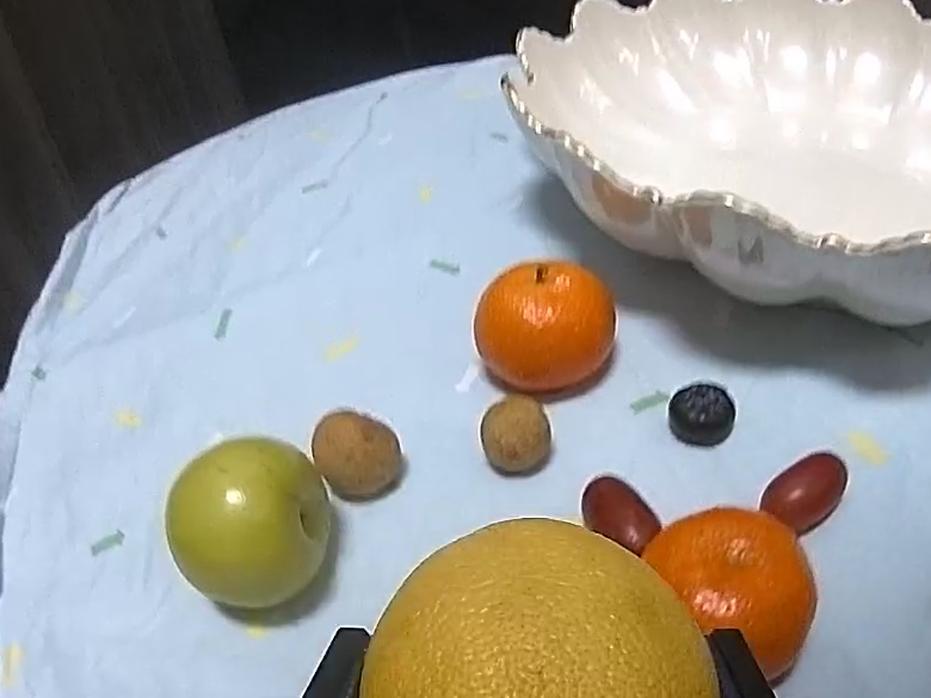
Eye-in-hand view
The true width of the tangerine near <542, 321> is 4.5 cm.
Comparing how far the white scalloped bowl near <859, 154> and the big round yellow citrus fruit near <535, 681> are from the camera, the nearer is the big round yellow citrus fruit.
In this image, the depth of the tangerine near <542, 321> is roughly 22.6 cm.
